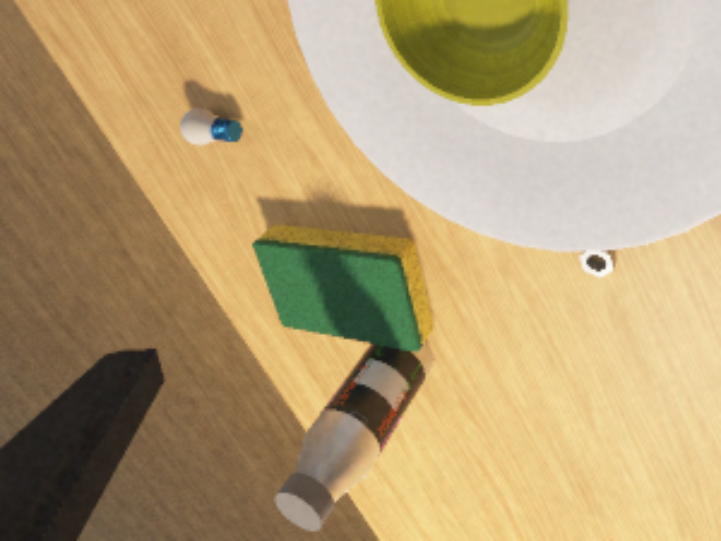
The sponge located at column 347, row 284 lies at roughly 16.9 in from the camera.
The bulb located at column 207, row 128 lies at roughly 16.5 in from the camera.
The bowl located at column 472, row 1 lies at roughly 11.4 in from the camera.
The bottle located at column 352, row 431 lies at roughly 16.0 in from the camera.
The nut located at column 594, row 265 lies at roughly 13.7 in from the camera.
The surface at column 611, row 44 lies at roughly 10.8 in from the camera.
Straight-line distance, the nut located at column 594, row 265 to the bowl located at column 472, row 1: 6.0 in.
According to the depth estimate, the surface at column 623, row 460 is 17.0 in from the camera.
